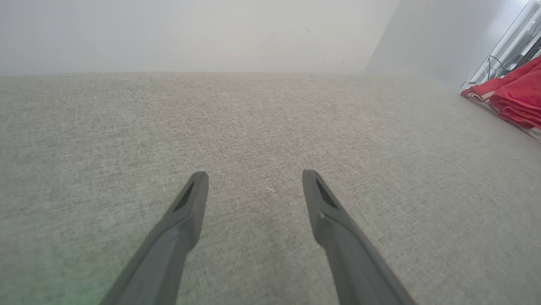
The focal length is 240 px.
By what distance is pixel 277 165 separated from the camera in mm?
150

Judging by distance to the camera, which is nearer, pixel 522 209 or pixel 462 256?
pixel 462 256

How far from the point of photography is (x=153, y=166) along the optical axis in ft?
0.427

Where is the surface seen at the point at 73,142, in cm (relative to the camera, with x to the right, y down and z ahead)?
(-11.5, -0.5, 13.0)

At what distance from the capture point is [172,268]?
0.066 meters

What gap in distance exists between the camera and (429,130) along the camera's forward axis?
234mm

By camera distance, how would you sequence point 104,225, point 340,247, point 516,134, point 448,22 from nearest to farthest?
point 340,247, point 104,225, point 516,134, point 448,22

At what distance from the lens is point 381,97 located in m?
0.270

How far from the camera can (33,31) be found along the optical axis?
24.6cm

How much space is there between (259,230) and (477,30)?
1.257 meters

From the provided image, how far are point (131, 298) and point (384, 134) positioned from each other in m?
0.204

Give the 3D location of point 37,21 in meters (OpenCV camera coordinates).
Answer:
(-0.271, -0.152, 0.242)

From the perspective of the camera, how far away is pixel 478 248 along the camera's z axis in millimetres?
140

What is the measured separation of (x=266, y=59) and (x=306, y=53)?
0.106 m

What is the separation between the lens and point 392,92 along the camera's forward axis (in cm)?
29.2

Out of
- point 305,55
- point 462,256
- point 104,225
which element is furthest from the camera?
point 305,55

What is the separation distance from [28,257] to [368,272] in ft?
0.408

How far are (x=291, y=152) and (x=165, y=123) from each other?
8.8 centimetres

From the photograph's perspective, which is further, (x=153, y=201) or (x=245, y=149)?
(x=245, y=149)

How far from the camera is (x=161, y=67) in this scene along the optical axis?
0.356 metres

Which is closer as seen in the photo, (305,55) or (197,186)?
(197,186)

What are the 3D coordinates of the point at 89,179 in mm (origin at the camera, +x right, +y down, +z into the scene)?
(-92, 14, 116)

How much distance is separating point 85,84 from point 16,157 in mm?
82
